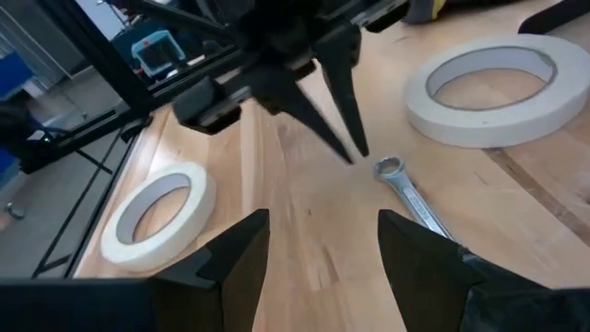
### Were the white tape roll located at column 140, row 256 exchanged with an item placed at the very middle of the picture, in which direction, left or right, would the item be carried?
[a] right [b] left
b

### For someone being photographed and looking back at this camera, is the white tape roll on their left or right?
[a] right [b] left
a

